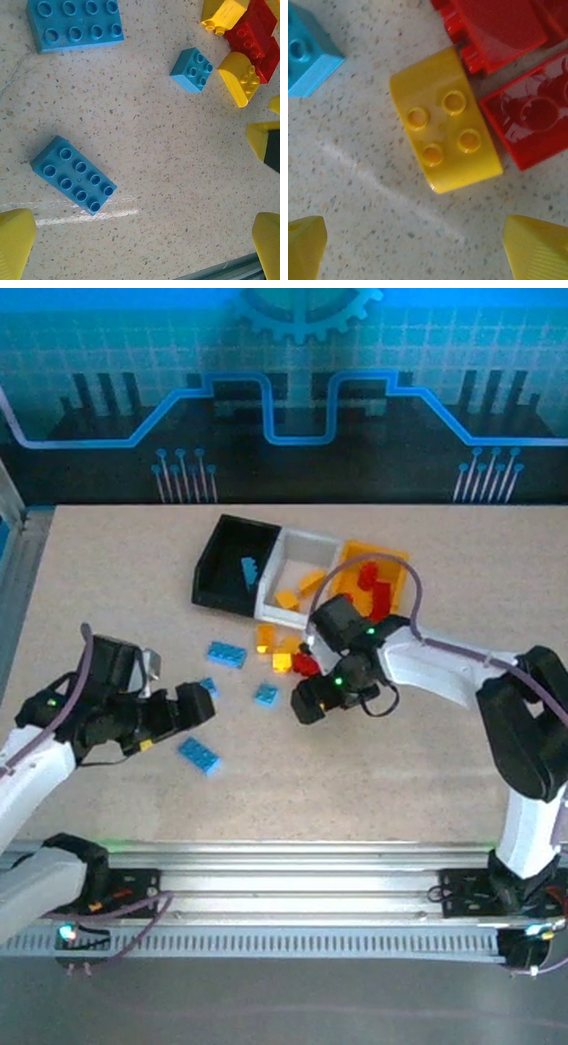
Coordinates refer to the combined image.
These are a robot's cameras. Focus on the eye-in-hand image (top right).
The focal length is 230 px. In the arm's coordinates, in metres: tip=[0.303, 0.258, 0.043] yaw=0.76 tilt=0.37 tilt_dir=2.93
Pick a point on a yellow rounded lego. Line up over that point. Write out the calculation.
Yellow rounded lego: at (445, 119)
Where the gripper would land: (426, 197)
Error right in the image ≈ 0.012 m
Error up in the image ≈ 0.043 m
Image right, in the arm's axes = (cos(yaw), sin(yaw)) = (cos(0.76), sin(0.76)) = (0.725, 0.689)
Image up, in the arm's axes = (-sin(yaw), cos(yaw)) = (-0.689, 0.725)
Move = error right · image right + error up · image up = 0.012 · (0.725, 0.689) + 0.043 · (-0.689, 0.725) = (-0.021, 0.039) m
Goal = tip + move = (0.303, 0.258) + (-0.021, 0.039) = (0.282, 0.297) m
Distance to move = √((-0.021)² + 0.039²) = 0.044 m
Already lined up (within 0.02 m)? 0.044 ≥ 0.02, so no
